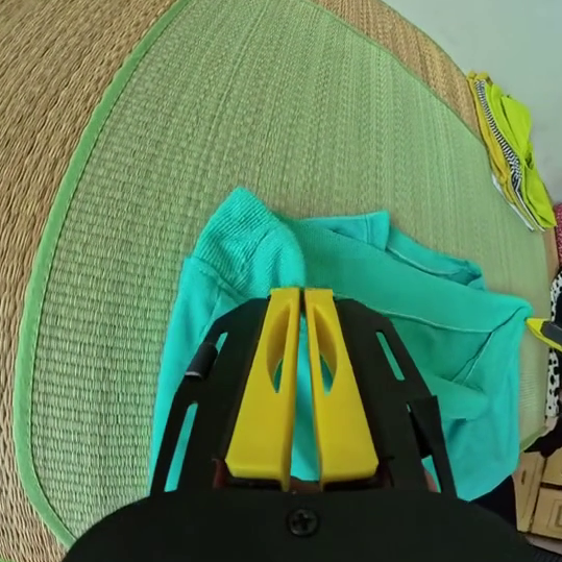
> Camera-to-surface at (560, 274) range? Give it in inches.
It's roughly 29.9 inches from the lens.
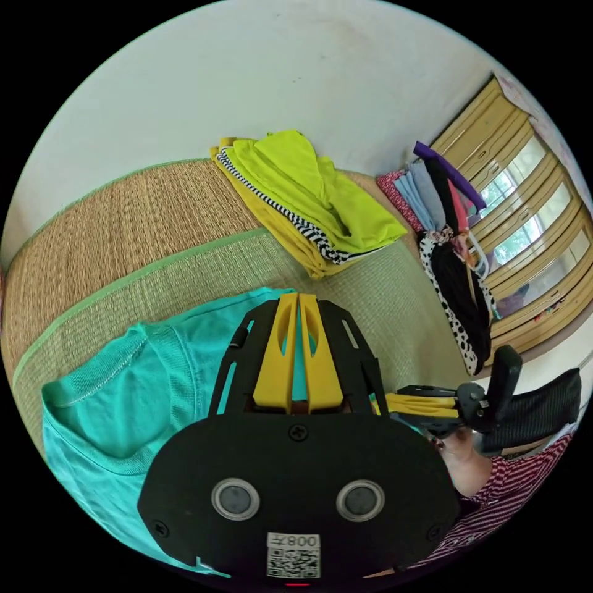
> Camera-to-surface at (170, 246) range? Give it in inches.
It's roughly 7.8 inches from the lens.
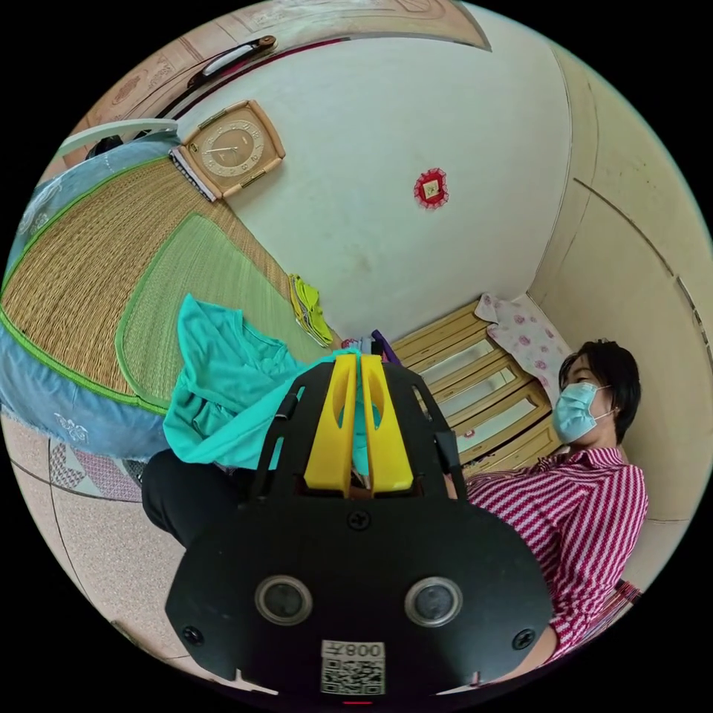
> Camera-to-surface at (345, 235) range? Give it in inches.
It's roughly 43.3 inches from the lens.
